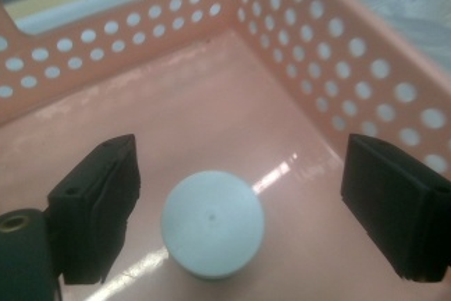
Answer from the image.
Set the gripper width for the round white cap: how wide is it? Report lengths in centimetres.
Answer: 4.0
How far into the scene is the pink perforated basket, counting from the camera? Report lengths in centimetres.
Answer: 13.2
